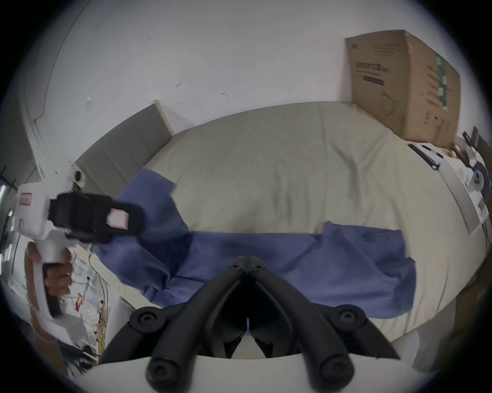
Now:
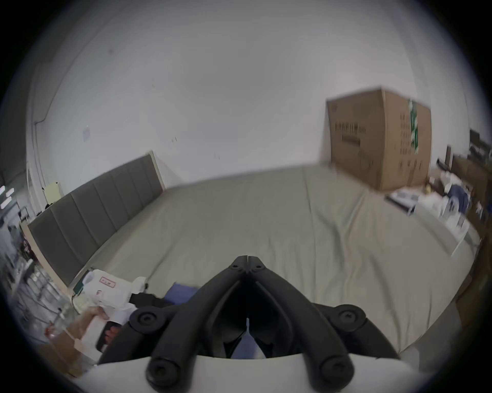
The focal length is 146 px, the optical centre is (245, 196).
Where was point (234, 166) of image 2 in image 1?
[245, 103]
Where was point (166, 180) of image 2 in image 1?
[174, 126]
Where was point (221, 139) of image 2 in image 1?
[228, 76]
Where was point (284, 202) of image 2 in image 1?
[296, 133]
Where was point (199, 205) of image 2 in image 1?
[206, 143]
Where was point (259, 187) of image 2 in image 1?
[271, 121]
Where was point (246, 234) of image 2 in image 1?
[252, 163]
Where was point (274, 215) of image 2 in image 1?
[284, 145]
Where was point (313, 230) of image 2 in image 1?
[326, 162]
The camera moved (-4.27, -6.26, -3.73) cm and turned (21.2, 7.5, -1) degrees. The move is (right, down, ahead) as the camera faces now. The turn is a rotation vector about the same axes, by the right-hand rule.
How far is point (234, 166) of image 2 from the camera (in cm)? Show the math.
In image 1: (245, 103)
Lens distortion: too large to triangulate
Estimated depth ≈ 114.6 cm
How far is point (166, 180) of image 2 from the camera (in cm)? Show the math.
In image 1: (174, 126)
Lens distortion: too large to triangulate
Estimated depth ≈ 123.3 cm
